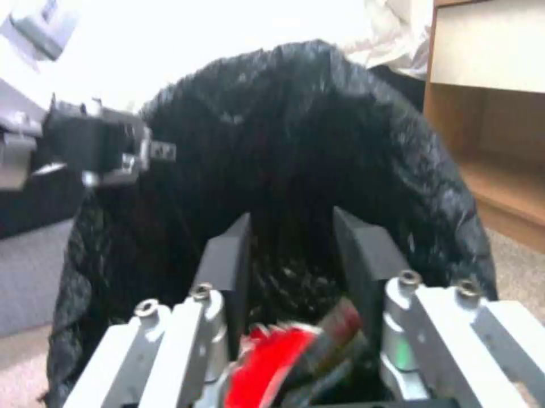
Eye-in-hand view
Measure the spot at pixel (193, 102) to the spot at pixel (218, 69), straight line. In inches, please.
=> 1.2 in.
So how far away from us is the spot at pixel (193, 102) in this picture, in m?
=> 0.239 m.
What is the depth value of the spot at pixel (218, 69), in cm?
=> 23.5 cm.
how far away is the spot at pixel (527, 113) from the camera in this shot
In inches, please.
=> 33.6 in.
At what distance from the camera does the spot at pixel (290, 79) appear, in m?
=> 0.235 m.
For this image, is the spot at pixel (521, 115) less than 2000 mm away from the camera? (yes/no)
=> Yes.
